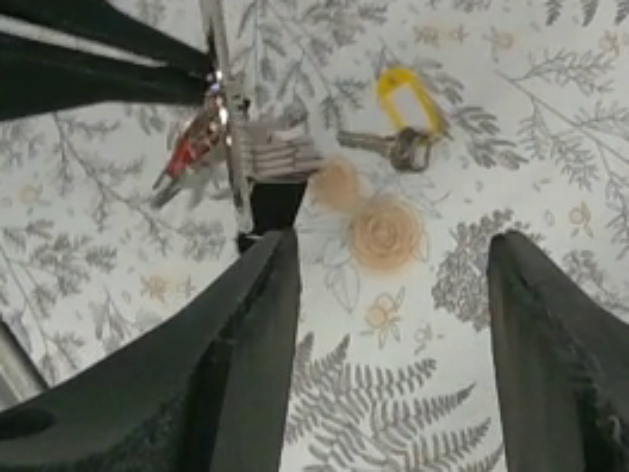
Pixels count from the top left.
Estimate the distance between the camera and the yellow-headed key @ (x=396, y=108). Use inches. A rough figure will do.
20 inches
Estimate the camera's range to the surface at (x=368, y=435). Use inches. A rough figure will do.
18 inches
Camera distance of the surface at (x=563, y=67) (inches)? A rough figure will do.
19 inches
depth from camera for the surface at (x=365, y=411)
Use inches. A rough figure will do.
18 inches
